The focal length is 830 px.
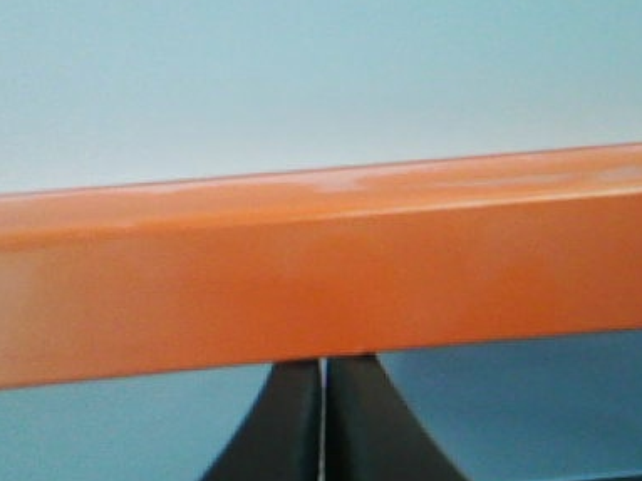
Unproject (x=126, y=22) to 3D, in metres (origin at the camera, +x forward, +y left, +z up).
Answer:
(0.139, 0.033, 0.037)

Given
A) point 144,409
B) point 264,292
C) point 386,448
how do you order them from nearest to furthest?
point 386,448 < point 264,292 < point 144,409

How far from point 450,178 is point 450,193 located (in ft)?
0.04

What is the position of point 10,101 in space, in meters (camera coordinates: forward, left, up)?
(0.143, 0.054, 0.024)

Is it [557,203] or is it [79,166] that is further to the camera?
[79,166]

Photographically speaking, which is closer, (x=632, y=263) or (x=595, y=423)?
(x=632, y=263)

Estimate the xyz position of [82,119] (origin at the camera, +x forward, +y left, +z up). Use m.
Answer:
(0.145, 0.042, 0.021)

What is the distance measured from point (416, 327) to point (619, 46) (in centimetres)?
7.0

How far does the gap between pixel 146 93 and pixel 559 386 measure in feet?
0.39

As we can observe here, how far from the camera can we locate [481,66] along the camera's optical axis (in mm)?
147

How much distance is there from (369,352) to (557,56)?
0.07 meters

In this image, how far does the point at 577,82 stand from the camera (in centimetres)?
15.0

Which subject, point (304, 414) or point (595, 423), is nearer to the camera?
point (304, 414)

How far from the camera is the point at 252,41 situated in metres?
0.14

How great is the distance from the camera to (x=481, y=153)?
0.15 m

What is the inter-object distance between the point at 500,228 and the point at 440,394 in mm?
86

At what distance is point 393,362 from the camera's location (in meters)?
0.18

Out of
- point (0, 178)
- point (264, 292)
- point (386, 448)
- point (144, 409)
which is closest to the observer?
point (386, 448)

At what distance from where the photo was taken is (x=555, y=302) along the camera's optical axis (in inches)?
4.68

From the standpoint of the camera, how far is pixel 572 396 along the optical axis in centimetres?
19.9

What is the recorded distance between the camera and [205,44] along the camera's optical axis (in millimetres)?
141

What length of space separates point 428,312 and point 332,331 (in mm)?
18

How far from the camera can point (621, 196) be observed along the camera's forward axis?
118mm
